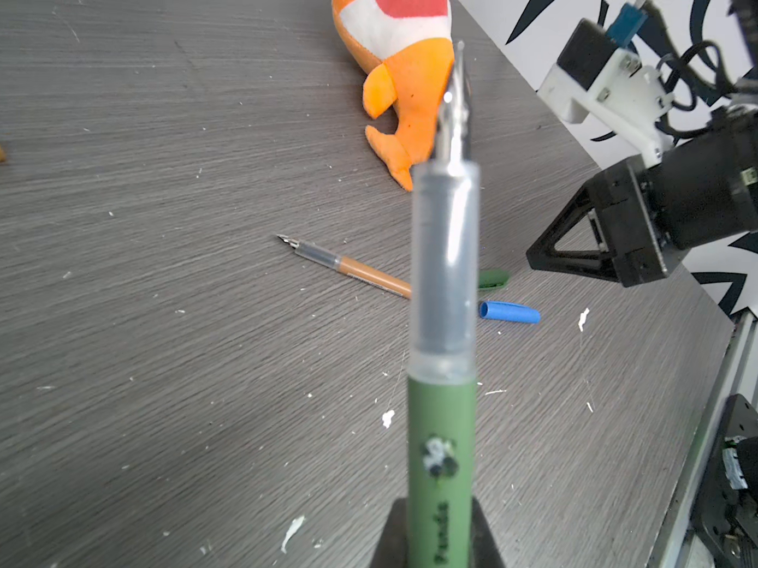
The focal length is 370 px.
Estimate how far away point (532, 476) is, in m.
0.259
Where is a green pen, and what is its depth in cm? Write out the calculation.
Position in the image: (445, 198)
Edges: (410, 346), (475, 347)
Size in the image = √((475 − 410)² + (347 − 346)²) = 65 px
Real size ≈ 1.0 cm
Depth = focal length × real size ÷ size in the image = 370 × 1.0 ÷ 65 = 5.7 cm
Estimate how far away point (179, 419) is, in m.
0.183
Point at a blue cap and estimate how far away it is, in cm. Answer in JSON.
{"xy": [511, 312], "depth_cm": 31.1}
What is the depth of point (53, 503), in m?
0.151
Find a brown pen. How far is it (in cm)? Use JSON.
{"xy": [315, 253], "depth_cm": 25.4}
